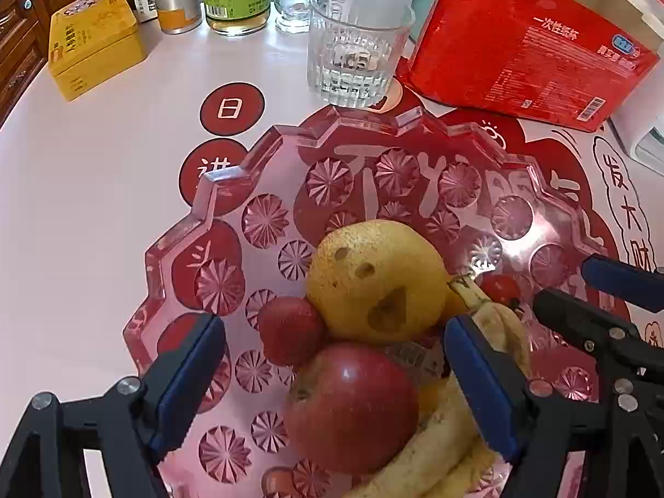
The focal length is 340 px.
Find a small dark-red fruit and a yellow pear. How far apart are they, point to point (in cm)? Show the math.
Small dark-red fruit: at (289, 329), depth ≈ 15.1 cm
Yellow pear: at (375, 282), depth ≈ 14.8 cm
Offset across the image ≈ 4.5 cm
Depth offset = 15.1 − 14.8 = 0.3 cm
Total distance = √(offset across the image² + depth offset²) = √(4.5² + 0.3²) = 4.5 cm
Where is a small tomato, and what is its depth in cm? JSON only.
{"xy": [499, 286], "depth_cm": 18.5}
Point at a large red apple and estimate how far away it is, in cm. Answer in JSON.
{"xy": [353, 406], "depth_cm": 12.0}
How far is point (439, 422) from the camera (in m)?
0.113
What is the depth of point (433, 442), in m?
0.107
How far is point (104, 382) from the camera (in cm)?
16.6
